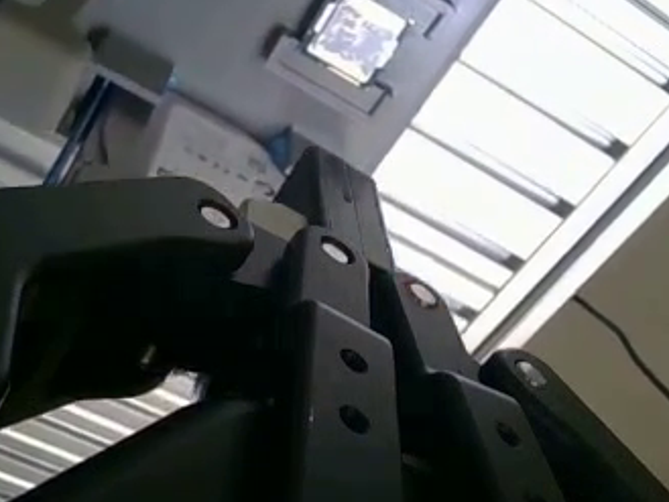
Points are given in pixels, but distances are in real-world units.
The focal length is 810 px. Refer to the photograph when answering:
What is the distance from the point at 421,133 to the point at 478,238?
0.227 ft

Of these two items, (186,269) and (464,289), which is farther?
(464,289)

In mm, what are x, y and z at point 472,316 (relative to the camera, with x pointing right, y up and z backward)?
(76, -36, -450)

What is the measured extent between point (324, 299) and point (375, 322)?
0.060ft

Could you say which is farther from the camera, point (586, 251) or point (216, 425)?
point (586, 251)

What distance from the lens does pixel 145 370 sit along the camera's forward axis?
0.103 m

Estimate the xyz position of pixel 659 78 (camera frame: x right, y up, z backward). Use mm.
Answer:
(151, 81, -375)

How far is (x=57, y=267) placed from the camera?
0.277ft

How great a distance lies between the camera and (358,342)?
9.7 centimetres

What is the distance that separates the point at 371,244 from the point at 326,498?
6.9cm

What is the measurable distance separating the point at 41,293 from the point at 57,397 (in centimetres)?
1.4

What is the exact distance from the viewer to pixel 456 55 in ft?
1.166

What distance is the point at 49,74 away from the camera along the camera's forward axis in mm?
213

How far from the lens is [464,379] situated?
0.101m

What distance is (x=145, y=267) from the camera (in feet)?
0.315

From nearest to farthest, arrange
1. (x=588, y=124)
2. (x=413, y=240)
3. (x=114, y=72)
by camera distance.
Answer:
(x=114, y=72) < (x=588, y=124) < (x=413, y=240)

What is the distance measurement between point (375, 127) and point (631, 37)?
121mm

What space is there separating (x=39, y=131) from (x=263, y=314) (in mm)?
140

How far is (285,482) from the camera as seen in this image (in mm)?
72

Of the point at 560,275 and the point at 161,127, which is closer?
the point at 161,127

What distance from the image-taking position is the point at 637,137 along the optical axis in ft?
1.282

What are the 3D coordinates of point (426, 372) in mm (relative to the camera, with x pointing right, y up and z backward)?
(12, -16, -105)

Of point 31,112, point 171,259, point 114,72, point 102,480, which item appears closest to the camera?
point 102,480
